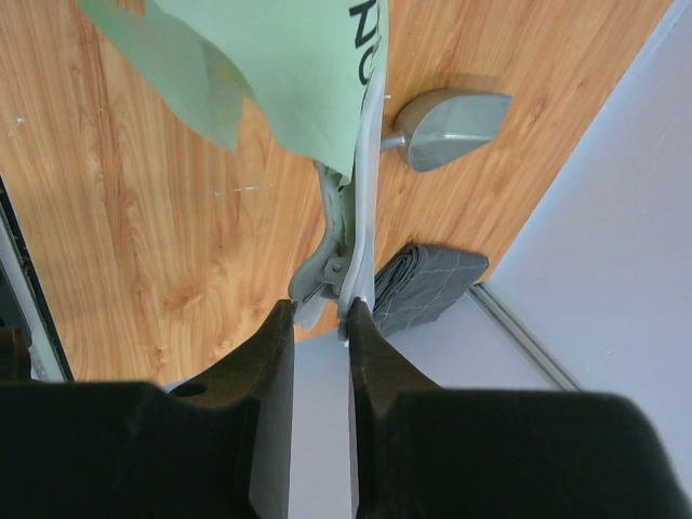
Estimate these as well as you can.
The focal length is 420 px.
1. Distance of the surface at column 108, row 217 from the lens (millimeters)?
332 mm.
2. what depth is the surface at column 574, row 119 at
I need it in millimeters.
586 mm.
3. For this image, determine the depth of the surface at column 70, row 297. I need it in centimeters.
36.7 cm.
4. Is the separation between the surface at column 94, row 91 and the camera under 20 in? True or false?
True.
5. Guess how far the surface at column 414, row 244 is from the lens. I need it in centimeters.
58.8 cm.
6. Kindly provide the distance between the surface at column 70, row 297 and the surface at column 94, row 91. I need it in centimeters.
19.1 cm.
